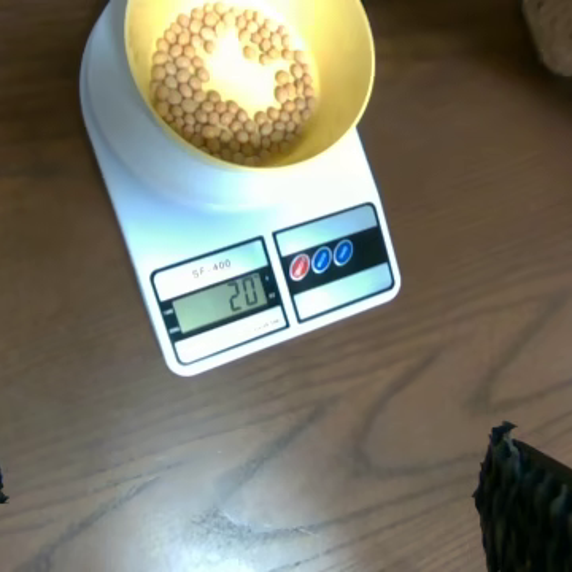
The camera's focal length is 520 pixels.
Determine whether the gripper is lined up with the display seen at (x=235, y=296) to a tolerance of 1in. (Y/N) N
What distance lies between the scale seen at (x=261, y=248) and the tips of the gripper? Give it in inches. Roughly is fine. ~8in
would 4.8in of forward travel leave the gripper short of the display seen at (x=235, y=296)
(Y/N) Y
